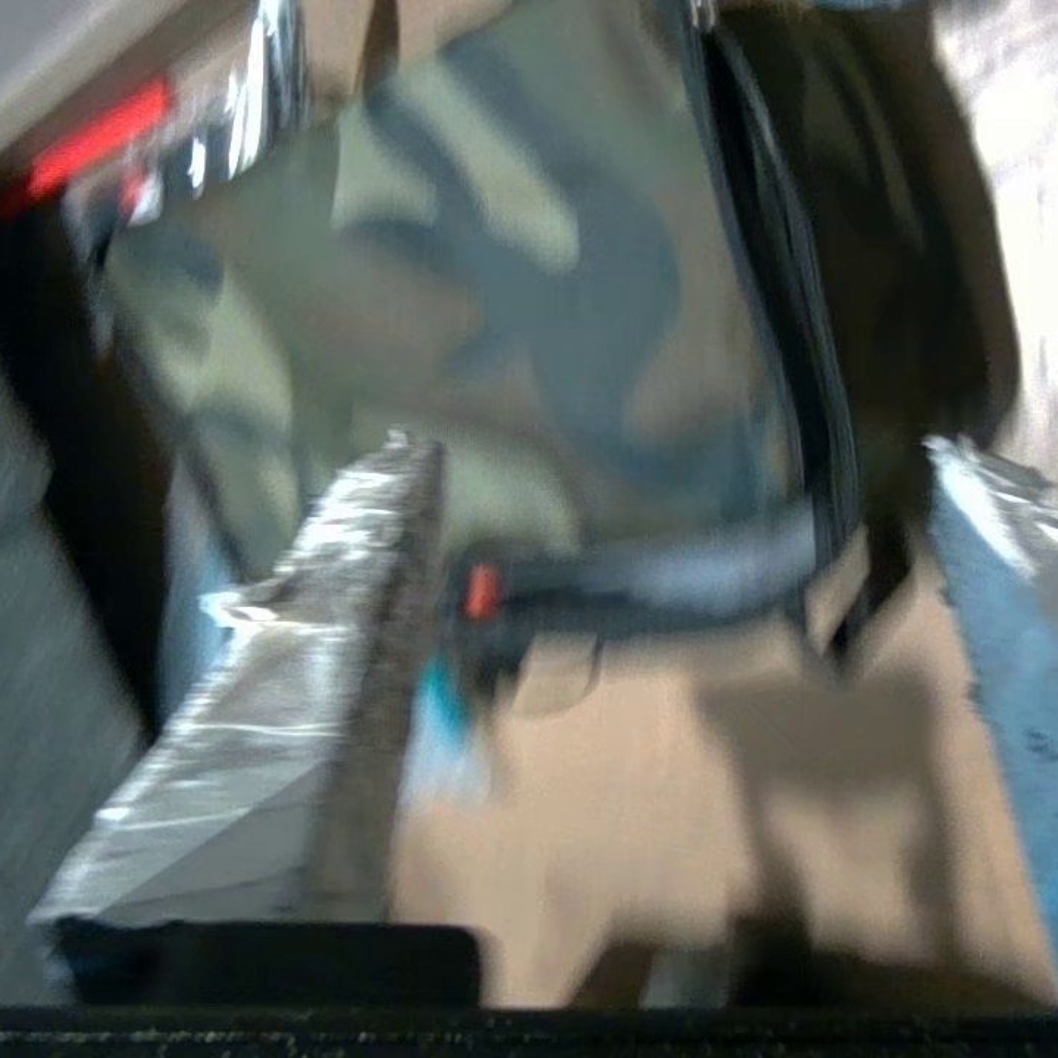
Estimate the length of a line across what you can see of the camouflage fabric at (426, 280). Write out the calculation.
True size ~ 17.0 cm
Edges: (368, 93), (507, 539)
Size in the image = sqrt((507 - 368)**2 + (539 - 93)**2) = 467 px
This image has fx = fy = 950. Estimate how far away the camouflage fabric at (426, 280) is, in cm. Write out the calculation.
Depth = focal length * true size / size in the image = 950 * 17.0 / 467 = 34.6 cm
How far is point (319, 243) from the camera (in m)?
0.372
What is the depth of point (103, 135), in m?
0.668
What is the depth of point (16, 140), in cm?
64.8
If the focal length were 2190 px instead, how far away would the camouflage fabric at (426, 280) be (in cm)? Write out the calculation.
Depth = focal length * true size / size in the image = 2190 * 17.0 / 467 = 79.7 cm
